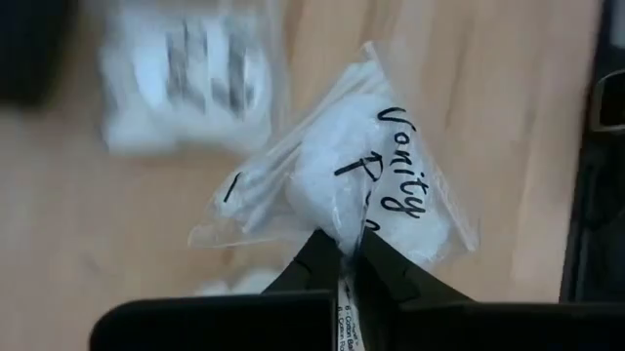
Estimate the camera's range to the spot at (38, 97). roughly 0.150 m
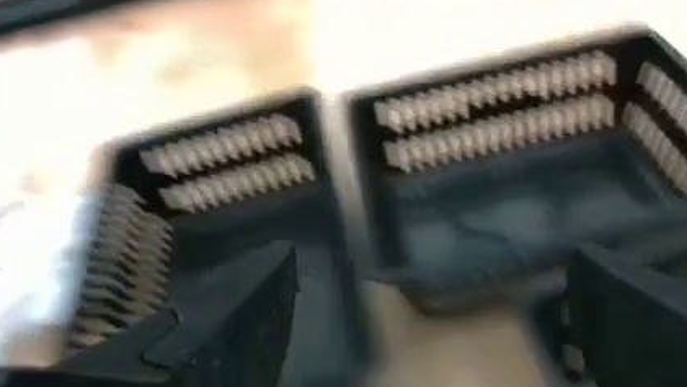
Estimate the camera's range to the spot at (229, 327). roughly 0.073 m
